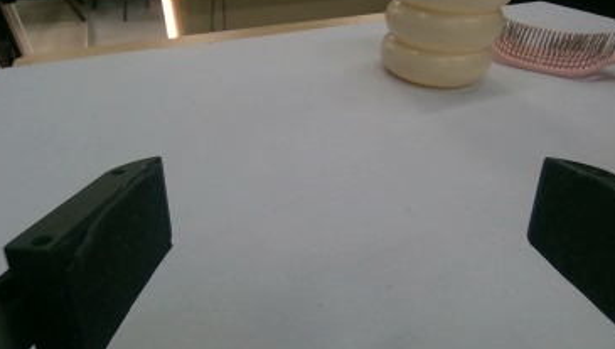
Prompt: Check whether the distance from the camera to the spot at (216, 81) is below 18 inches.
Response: Yes.

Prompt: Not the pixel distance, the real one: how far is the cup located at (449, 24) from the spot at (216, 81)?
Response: ~8.2 inches.

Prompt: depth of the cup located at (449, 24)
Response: ~11.5 inches.

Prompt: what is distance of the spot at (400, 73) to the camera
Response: ~13.1 inches.

